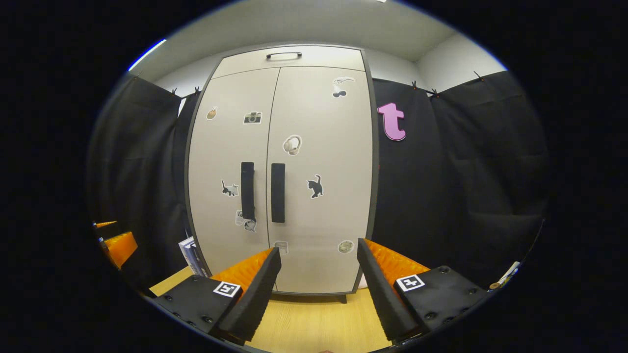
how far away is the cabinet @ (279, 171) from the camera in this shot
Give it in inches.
13.6 in
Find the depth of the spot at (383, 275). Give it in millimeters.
80 mm
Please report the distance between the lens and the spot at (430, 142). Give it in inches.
31.7 in
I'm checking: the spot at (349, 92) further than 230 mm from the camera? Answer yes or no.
yes
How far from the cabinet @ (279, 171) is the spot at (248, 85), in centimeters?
33.0 cm
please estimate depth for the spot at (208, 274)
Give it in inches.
15.3 in
